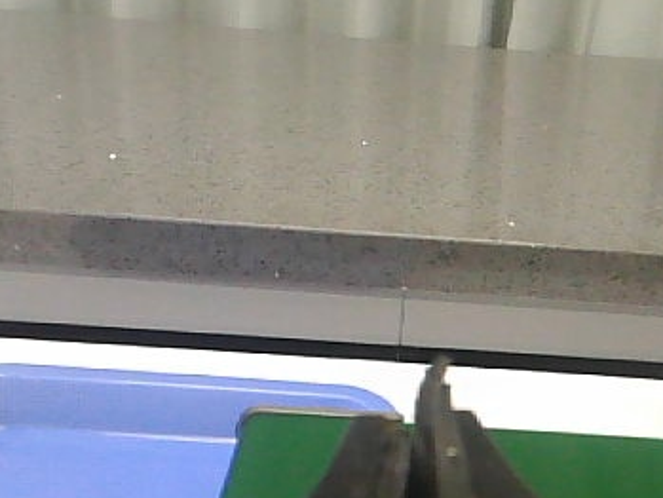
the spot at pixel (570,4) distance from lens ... 1.125 m
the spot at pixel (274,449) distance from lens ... 0.425 m
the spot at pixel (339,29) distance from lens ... 1.144 m
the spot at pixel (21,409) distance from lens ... 0.548 m
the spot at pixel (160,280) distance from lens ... 0.630 m
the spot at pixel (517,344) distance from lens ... 0.628 m
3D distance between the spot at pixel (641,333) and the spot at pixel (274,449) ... 0.302 m
